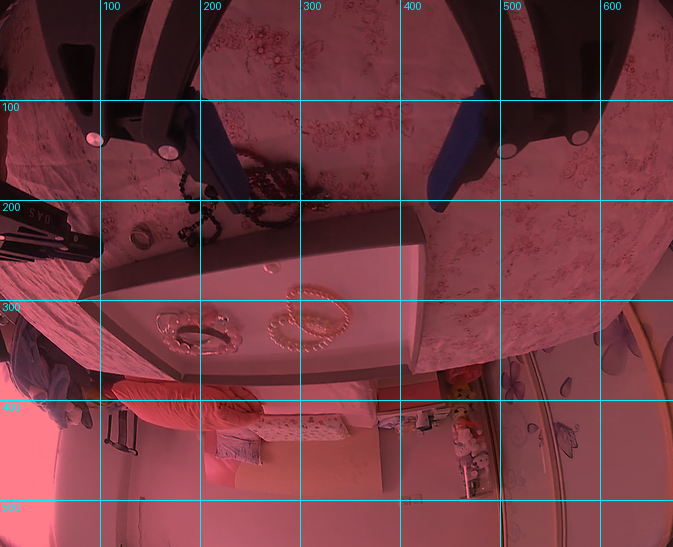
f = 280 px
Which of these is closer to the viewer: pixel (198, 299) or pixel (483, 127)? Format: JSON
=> {"value": "pixel (483, 127)"}
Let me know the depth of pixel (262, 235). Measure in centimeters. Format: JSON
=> {"value_cm": 18.1}
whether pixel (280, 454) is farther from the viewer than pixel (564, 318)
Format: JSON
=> {"value": true}
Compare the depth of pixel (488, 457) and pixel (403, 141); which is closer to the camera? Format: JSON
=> {"value": "pixel (403, 141)"}
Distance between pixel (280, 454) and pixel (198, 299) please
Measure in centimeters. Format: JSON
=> {"value_cm": 212.9}
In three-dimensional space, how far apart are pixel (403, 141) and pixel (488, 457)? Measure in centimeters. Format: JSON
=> {"value_cm": 214.2}
